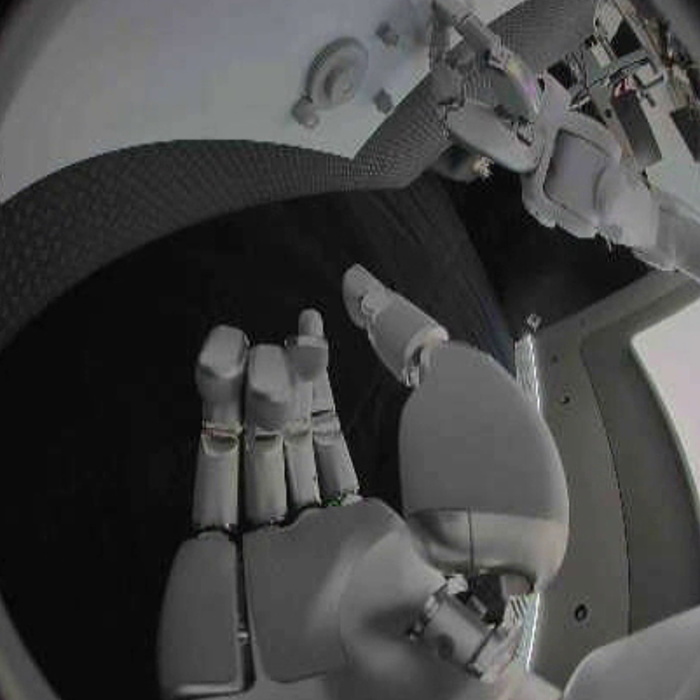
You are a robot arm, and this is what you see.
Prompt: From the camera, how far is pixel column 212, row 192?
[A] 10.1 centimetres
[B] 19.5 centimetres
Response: [B]

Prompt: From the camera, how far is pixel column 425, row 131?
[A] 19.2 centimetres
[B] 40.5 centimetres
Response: [B]

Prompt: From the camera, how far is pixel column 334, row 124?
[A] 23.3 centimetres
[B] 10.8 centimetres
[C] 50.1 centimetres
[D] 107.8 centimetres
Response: [A]

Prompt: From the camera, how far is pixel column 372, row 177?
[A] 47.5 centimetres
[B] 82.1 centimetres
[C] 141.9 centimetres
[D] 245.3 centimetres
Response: [A]

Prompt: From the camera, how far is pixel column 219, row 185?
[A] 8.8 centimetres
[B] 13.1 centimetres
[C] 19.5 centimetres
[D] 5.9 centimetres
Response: [C]

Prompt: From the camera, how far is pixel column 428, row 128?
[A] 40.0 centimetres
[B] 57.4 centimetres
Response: [A]

